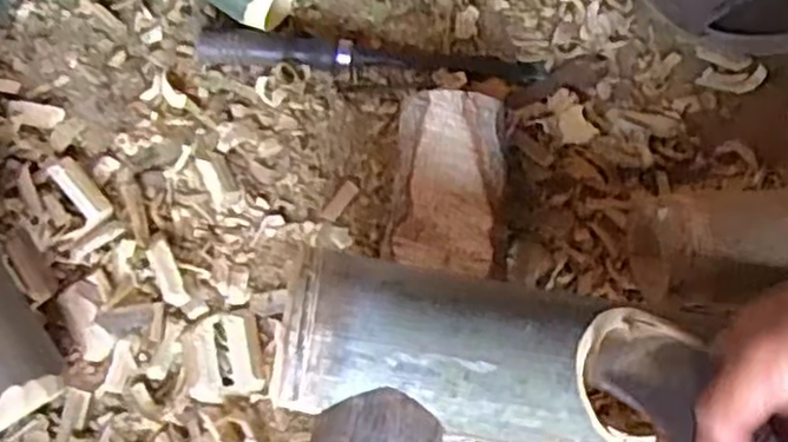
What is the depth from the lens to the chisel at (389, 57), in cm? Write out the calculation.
Edges: (194, 44), (542, 70)
Physical size across the view ≈ 24.7 cm
Size in pixels = √((542 − 194)² + (70 − 44)²) = 349 px
Focal length ≈ 810 px
Distance from the camera = focal length × physical size / size in pixels = 810 × 24.7 / 349 = 57.3 cm
